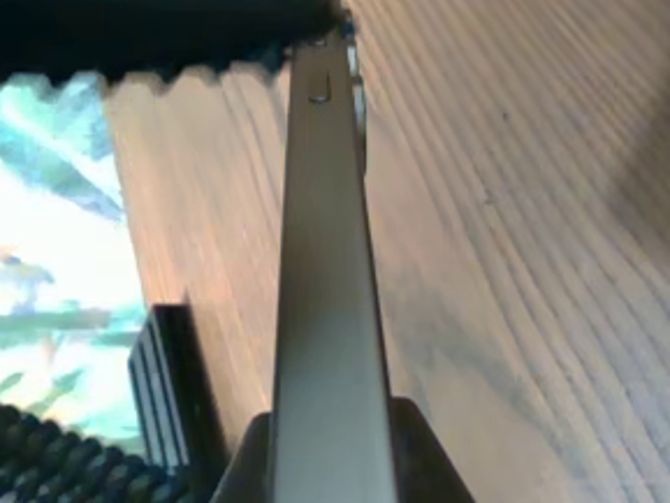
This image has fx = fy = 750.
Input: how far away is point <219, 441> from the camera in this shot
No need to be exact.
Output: 41 centimetres
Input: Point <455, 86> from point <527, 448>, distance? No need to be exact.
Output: 12 centimetres
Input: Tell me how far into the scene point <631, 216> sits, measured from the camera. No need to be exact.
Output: 20 centimetres
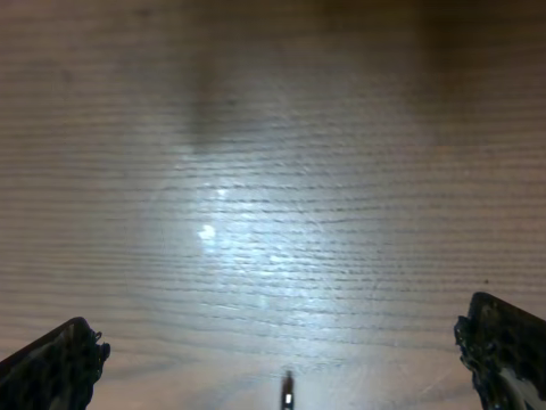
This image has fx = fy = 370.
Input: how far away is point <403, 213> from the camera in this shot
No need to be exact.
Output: 15 centimetres
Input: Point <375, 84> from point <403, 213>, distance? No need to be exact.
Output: 5 centimetres
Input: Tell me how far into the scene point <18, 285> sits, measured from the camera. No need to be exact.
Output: 18 centimetres
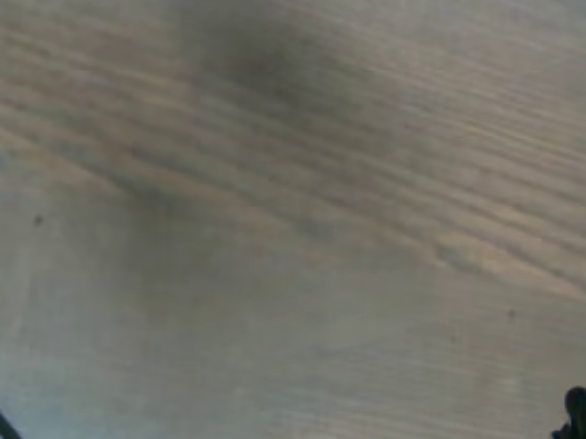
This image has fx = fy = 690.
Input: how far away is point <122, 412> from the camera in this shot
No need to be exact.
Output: 32 centimetres
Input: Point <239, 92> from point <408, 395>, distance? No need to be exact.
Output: 18 centimetres
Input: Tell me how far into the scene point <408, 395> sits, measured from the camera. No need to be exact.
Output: 36 centimetres
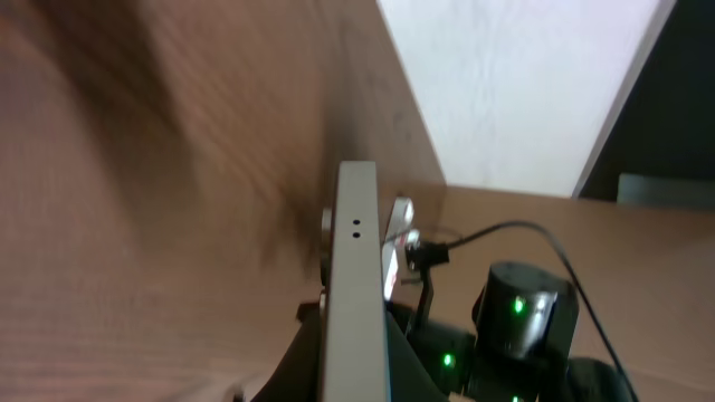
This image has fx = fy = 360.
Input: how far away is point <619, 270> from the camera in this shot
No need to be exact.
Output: 94 centimetres
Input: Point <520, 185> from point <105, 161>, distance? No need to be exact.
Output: 106 centimetres
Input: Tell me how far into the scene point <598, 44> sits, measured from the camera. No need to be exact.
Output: 53 centimetres
